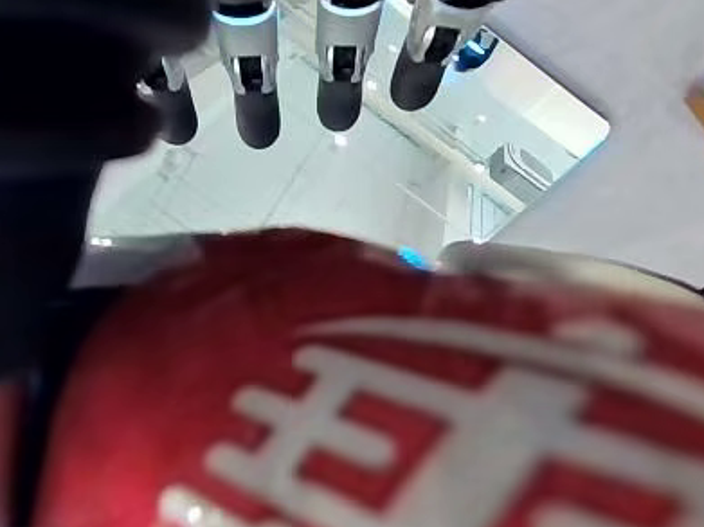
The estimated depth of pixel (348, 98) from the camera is 18.1 cm.
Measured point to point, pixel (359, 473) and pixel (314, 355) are 1.6 cm apart.
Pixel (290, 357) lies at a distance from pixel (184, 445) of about 1.8 cm.
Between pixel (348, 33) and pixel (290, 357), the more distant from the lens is pixel (348, 33).
